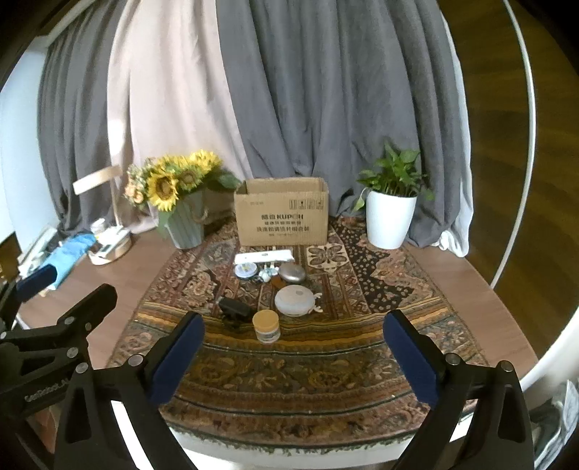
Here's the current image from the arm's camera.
Query: I want to know how far the open cardboard box seen at (281, 216) is from the white pot seen at (390, 213).
Result: 27.2 centimetres
Query: How about the tan lid seen at (266, 326), does it exceed 2 centimetres across? Write 1 for yes and 0 for no.
Result: 1
Query: How far apart, point to point, are the patterned rug seen at (380, 289) and the round tin seen at (246, 270)?
Result: 28.8 centimetres
Query: How far is the white remote seen at (263, 257) from the silver oval case seen at (292, 273)?
Result: 10.4 centimetres
Query: Give the depth of the open cardboard box seen at (281, 216) relative to the camera.
Result: 54.8 centimetres
